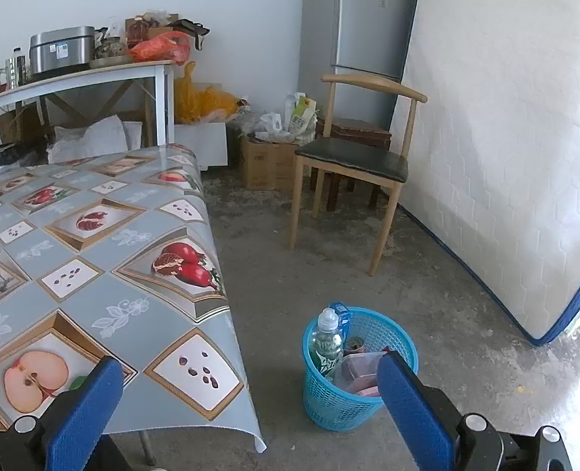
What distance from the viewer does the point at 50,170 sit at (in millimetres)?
639

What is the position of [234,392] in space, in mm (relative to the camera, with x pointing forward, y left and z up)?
(223, 41, -123)

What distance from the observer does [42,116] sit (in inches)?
64.36

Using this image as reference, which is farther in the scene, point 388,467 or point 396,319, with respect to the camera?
point 396,319

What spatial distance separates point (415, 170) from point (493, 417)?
134.4 centimetres

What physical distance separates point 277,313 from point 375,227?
32.13 inches

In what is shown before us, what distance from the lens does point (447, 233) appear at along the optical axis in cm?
146.4

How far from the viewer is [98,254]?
0.341 m

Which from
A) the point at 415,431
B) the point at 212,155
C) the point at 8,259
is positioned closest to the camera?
the point at 415,431

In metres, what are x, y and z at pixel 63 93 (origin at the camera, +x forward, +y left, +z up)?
(1.560, 1.462, 1.027)

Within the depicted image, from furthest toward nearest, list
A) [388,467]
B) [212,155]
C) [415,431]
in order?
[212,155] > [388,467] > [415,431]

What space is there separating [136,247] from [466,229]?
143.2 centimetres

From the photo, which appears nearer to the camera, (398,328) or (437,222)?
(398,328)

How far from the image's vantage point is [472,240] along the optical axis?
130.5 centimetres

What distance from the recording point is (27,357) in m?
0.193

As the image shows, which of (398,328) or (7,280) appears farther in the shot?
(398,328)

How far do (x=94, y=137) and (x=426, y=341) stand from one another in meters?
1.730

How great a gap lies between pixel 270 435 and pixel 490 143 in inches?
55.64

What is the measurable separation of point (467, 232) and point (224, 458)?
1.361 meters

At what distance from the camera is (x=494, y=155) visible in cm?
115.8

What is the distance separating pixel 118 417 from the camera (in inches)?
6.70

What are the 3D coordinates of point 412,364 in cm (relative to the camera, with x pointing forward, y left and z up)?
(58.4, -26.3, -25.9)

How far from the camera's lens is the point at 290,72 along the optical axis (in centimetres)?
223.3
